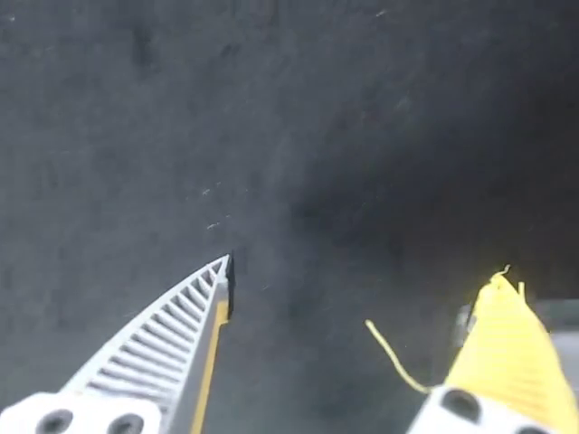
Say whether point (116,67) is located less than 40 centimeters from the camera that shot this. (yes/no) Yes.
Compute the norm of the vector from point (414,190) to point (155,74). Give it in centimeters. 10.4 centimeters.
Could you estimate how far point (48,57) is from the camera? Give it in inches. 6.3 inches.
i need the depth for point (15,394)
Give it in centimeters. 19.2 centimeters.
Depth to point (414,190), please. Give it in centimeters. 14.3 centimeters.
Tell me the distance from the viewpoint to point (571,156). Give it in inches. 5.2 inches.
